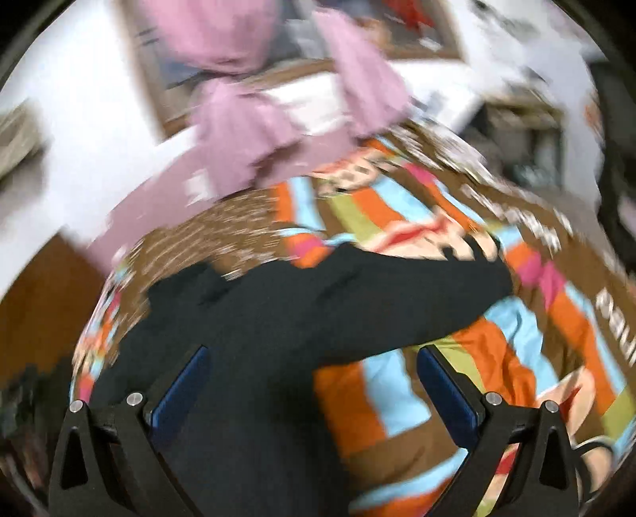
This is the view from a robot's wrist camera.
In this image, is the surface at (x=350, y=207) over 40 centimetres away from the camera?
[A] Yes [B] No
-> A
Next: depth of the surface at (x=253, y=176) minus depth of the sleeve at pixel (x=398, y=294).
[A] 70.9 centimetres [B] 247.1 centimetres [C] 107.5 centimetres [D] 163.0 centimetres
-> A
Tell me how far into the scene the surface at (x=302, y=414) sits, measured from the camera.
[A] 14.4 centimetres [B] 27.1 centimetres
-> B
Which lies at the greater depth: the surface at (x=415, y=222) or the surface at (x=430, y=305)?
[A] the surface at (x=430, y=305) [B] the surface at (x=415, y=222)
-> B
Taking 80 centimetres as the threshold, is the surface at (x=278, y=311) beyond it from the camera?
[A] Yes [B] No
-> B
